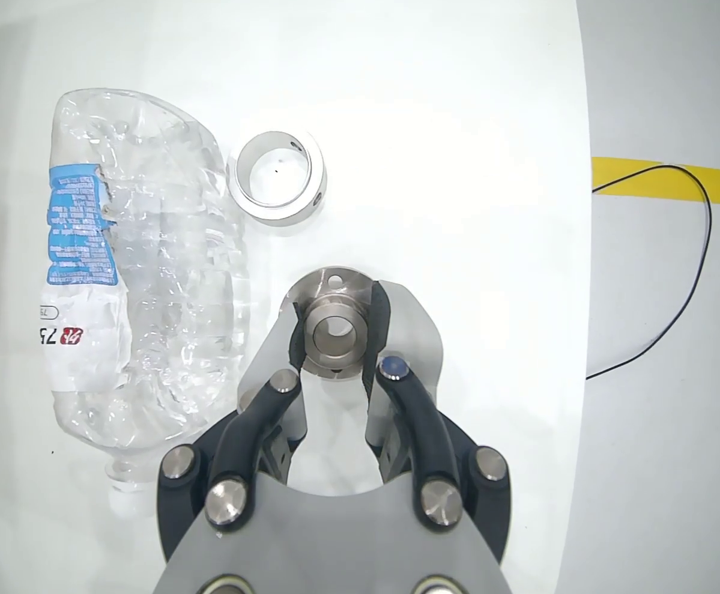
| the surface at (x=273, y=410) depth from viewpoint (m) | 0.08 |
| the flanged metal bushing seen at (x=334, y=334) distance from lens (m) | 0.13 |
| the surface at (x=614, y=457) depth from viewpoint (m) | 0.68 |
| the surface at (x=117, y=436) ↔ the surface at (x=337, y=307) distance (m) | 0.11 |
| front-most of the surface at (x=117, y=436), the surface at (x=426, y=44) | surface at (x=117, y=436) |
